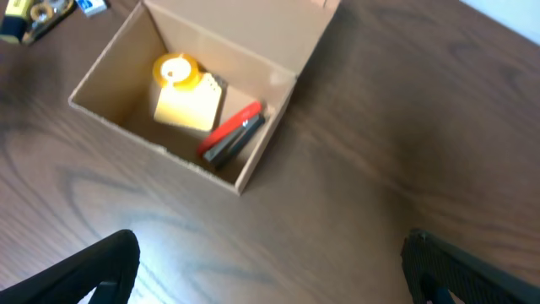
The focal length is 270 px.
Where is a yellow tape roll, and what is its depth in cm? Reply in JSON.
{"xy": [177, 73], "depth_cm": 35.8}
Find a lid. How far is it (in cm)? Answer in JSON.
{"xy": [274, 26], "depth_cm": 30.5}
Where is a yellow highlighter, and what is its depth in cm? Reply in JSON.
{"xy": [13, 25], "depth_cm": 37.1}
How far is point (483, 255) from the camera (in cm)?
36.0
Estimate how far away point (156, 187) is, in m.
0.35
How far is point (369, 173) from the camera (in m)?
0.38
